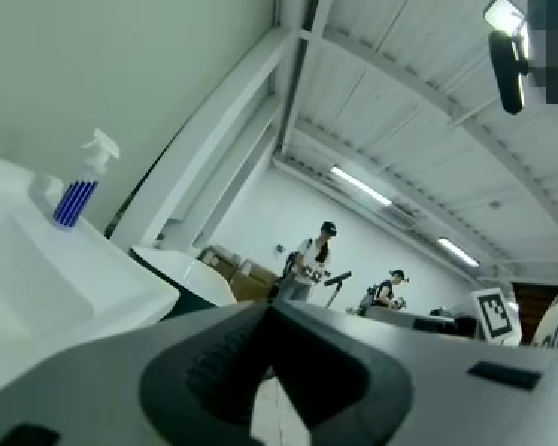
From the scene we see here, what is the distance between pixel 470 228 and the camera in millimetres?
3468

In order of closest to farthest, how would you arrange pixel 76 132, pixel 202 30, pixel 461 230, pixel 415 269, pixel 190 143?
pixel 76 132, pixel 202 30, pixel 190 143, pixel 461 230, pixel 415 269

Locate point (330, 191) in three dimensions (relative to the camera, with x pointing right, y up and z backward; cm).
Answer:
(97.0, 57.8, -416.6)

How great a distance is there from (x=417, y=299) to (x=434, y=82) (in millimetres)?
4242

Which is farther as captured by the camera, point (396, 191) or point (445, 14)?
point (396, 191)

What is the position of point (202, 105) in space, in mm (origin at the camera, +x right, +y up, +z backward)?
(-524, 797, -1355)

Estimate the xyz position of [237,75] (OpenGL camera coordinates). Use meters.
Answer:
(-0.292, 1.060, -1.398)

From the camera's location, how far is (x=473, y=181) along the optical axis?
241.9 cm

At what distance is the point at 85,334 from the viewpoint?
0.221m

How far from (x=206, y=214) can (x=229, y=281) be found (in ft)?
3.667

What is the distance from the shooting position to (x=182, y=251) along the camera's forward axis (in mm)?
2232

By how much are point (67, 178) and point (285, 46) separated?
1.821 metres

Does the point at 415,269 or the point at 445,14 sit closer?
the point at 445,14

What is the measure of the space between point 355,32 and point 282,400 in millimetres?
3050

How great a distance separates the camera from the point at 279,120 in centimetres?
309.0

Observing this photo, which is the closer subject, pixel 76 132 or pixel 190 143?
pixel 76 132

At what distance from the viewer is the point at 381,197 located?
3.646 meters

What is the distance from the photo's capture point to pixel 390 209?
4065mm

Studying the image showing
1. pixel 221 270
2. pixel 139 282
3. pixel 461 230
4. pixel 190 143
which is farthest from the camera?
pixel 461 230

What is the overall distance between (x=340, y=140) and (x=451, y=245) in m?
2.967

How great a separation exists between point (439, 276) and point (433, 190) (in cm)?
238.7

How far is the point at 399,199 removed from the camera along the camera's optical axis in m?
3.719

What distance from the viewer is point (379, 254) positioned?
4337 mm
